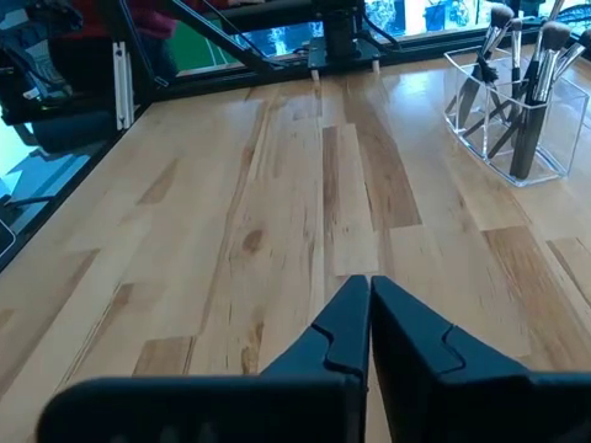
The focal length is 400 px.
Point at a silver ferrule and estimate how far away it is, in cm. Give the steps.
Location: (548, 62)
Edges: (539, 101), (551, 50)
Span in pixels = sqrt((551 - 539)^2 + (101 - 50)^2) = 52 px
Real span: about 4.4 cm
Depth = focal length * real span / span in pixels = 400 * 4.4 / 52 = 33.8 cm
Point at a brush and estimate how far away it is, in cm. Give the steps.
Location: (554, 30)
Edges: (514, 176), (558, 23)
Span in pixels = sqrt((558 - 514)^2 + (176 - 23)^2) = 159 px
Real span: about 13.5 cm
Depth = focal length * real span / span in pixels = 400 * 13.5 / 159 = 34.0 cm
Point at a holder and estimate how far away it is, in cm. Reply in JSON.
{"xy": [518, 133], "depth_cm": 36.1}
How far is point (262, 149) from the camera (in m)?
0.501
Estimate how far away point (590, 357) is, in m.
0.228
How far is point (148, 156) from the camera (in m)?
0.529
